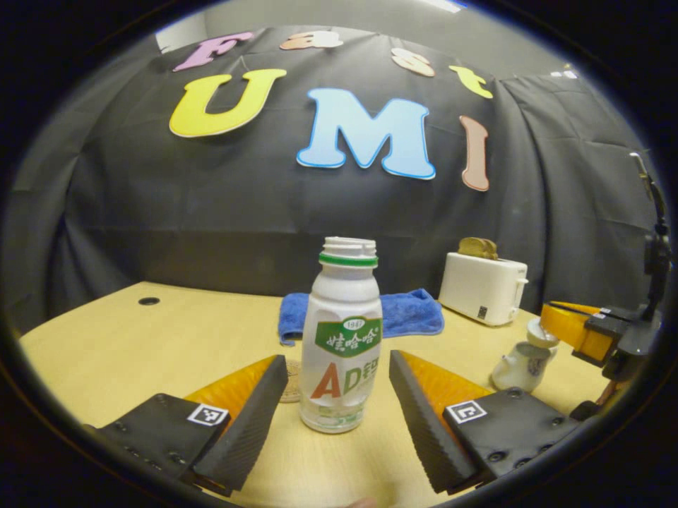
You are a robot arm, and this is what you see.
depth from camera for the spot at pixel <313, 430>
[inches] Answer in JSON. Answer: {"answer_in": 6.3}
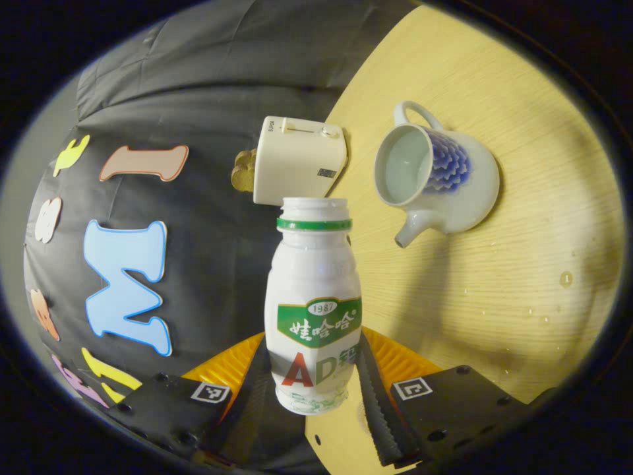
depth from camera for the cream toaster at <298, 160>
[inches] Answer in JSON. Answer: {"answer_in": 14.8}
